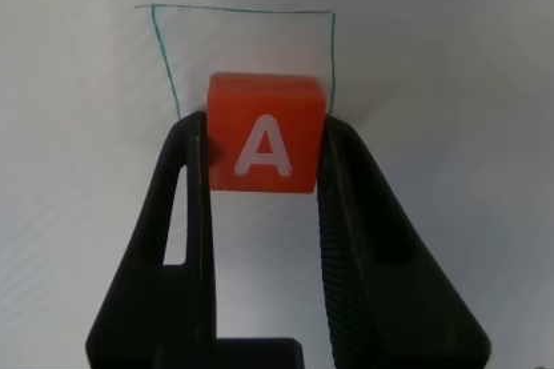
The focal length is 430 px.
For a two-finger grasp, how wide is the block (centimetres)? 2.9
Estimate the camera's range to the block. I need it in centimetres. 10.6
